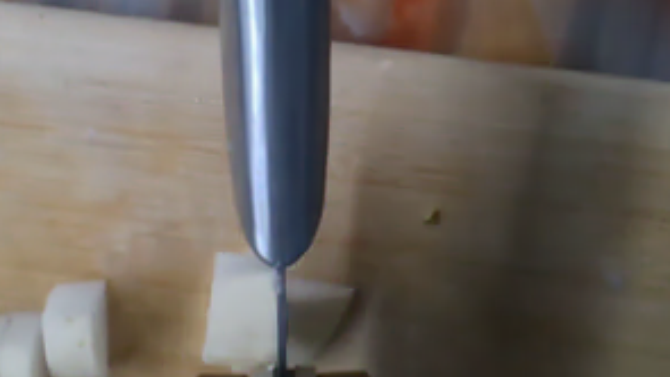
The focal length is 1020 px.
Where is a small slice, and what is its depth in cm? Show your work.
Position in the image: (76, 310)
Opposite edges: (44, 332), (105, 330)
Apparent size = √((105 - 44)² + (332 - 330)²) = 61 px
Physical size ≈ 1.6 cm
Distance from the camera = focal length · physical size / apparent size = 1020 · 1.6 / 61 = 26.8 cm
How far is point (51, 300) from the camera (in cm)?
28.8
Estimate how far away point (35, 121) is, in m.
0.301
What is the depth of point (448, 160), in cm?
29.3
